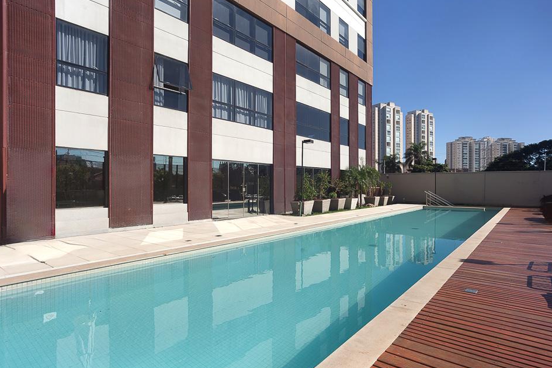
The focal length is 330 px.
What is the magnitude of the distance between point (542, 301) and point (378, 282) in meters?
2.71

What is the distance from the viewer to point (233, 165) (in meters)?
15.4

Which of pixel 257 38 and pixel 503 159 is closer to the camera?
pixel 257 38

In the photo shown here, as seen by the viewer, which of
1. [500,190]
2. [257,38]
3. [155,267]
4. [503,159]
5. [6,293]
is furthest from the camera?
[503,159]

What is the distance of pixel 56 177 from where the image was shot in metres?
9.82

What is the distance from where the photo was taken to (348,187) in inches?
882

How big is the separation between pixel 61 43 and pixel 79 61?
63cm

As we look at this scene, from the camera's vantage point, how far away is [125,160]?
37.3 feet

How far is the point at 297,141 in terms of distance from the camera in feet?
63.2

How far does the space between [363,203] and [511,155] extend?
1991 inches

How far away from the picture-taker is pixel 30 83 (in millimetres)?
9240

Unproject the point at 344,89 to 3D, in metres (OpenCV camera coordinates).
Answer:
(5.04, -6.95, 23.98)

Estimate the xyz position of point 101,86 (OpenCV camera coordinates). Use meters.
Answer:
(-5.80, -3.23, 10.89)

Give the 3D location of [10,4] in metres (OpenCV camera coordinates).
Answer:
(-7.23, -4.89, 8.97)

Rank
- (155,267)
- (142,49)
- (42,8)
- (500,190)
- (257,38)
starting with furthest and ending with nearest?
1. (500,190)
2. (257,38)
3. (142,49)
4. (42,8)
5. (155,267)

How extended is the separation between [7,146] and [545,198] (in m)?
24.5

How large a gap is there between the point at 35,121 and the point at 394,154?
59.8 metres

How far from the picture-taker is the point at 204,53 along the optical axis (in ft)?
45.7

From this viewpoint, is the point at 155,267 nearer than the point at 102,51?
Yes

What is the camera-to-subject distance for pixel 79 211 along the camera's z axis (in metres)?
10.3

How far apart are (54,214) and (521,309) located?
11.2 m

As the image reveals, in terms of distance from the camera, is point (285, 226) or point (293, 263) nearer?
point (293, 263)

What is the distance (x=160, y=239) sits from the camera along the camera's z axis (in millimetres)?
9690
